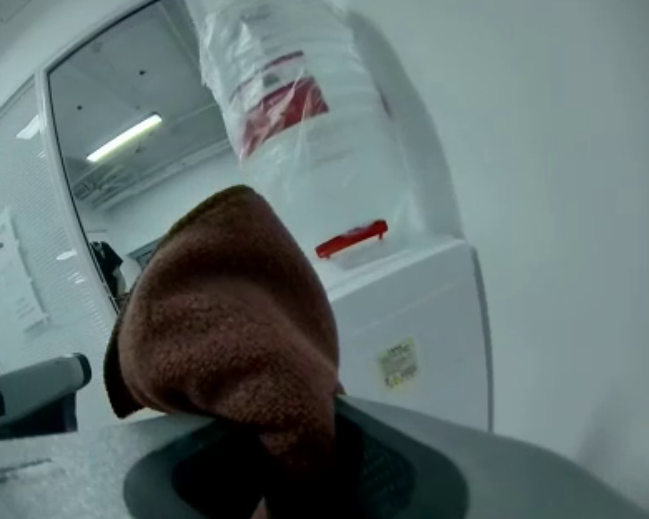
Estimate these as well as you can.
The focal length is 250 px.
the surface at (x=491, y=405) distance from lens (cm): 37.3
can see the brown cloth: Y
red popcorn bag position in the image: not in this picture
